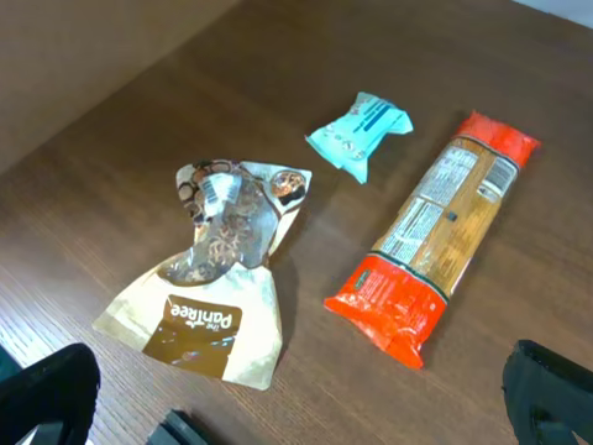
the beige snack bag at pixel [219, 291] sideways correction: 3.3 in to the left
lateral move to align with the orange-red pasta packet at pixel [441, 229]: 4.9 in to the right
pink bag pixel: not found
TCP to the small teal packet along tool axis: 14.4 in
